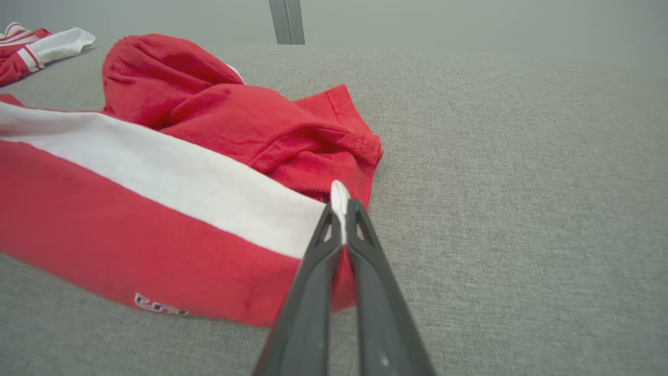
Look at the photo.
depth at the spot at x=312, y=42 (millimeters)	630
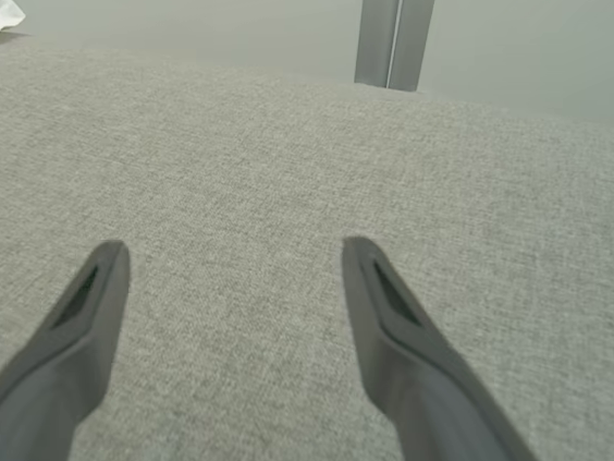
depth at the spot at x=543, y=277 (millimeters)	176
